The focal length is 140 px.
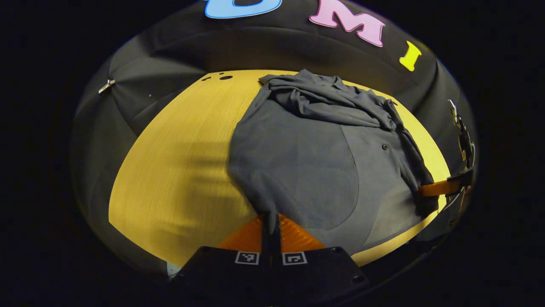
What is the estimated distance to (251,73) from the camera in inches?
18.76

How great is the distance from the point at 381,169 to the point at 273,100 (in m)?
0.28

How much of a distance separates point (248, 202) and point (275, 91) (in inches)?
10.60

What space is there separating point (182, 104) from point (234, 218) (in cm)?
37.8

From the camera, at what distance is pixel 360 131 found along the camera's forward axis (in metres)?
0.24

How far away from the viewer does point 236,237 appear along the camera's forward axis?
8.7 cm

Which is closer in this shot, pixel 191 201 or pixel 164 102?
pixel 191 201

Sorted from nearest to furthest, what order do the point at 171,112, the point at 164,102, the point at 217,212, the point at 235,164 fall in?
1. the point at 217,212
2. the point at 235,164
3. the point at 171,112
4. the point at 164,102

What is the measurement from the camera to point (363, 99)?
27.9 cm

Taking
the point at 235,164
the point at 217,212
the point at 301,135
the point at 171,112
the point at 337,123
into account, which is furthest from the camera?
the point at 171,112

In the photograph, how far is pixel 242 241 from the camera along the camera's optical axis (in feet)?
0.27

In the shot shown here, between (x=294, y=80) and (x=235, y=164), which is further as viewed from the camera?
(x=294, y=80)

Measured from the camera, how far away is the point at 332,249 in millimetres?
62

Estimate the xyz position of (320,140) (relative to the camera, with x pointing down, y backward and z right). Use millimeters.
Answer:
(-31, -220, 80)

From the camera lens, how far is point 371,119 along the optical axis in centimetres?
24.8

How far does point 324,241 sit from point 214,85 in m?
0.55

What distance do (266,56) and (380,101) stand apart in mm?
484

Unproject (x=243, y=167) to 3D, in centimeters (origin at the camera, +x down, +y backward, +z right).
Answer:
(1.7, -17.7, -3.9)

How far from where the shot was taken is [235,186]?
0.532 ft

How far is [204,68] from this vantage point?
0.47 m

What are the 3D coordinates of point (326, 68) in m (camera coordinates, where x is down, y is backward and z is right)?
(-0.469, -0.474, 0.249)

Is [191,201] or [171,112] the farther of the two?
[171,112]

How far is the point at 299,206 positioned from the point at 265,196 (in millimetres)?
40
